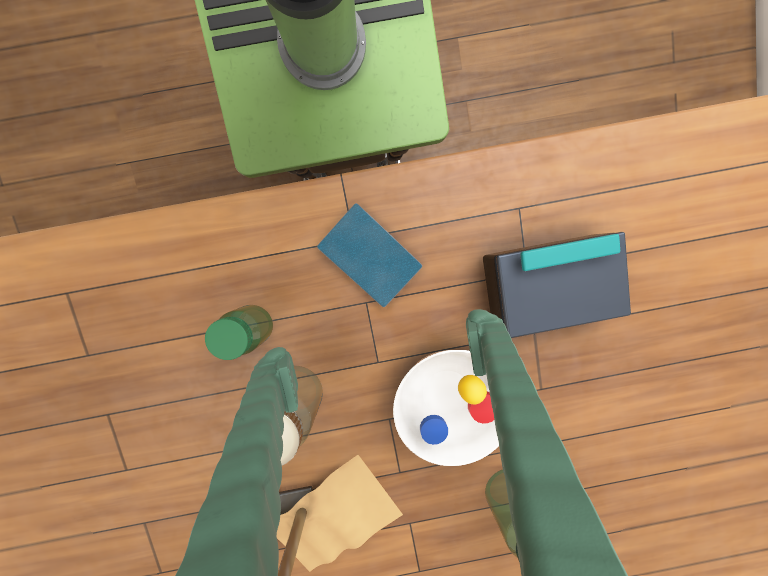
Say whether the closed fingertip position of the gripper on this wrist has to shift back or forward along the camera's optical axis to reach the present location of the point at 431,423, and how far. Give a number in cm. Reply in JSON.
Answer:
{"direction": "forward", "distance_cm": 16.0}

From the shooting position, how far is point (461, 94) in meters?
1.132

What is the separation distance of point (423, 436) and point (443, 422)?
35mm

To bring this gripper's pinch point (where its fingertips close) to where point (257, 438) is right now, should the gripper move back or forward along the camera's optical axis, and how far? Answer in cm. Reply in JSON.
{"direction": "back", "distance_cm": 11.4}

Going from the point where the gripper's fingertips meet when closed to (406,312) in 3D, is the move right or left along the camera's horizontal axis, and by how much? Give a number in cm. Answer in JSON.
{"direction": "right", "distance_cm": 3.8}

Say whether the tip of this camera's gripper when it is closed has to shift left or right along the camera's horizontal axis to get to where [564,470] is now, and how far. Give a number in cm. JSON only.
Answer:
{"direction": "right", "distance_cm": 5.0}

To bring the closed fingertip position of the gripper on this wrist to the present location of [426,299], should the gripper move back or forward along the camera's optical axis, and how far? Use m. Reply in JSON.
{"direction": "forward", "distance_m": 0.208}

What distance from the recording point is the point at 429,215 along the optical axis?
42.0cm

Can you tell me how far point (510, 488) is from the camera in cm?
7.7

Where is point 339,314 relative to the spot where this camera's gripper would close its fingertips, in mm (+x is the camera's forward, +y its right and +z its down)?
(206, -68, -11)

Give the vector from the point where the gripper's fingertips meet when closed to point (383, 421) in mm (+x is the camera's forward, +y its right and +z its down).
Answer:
(231, 1, 170)

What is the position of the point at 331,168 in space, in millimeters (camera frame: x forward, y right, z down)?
(774, -148, -336)

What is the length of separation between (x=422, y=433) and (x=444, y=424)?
34 millimetres

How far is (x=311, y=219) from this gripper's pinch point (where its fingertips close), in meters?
0.266

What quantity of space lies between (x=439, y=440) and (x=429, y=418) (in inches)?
1.31

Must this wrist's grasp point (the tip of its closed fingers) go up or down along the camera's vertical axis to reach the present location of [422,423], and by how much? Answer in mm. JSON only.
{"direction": "down", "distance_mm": 141}

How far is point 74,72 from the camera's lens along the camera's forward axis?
1.074 metres

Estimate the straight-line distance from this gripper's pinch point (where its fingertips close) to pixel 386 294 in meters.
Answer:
0.202

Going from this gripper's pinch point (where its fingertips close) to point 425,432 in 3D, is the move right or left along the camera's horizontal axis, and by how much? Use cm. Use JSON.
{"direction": "right", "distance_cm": 6.1}

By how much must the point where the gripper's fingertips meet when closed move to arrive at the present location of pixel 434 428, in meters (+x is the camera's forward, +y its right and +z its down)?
(0.160, 0.073, 0.145)
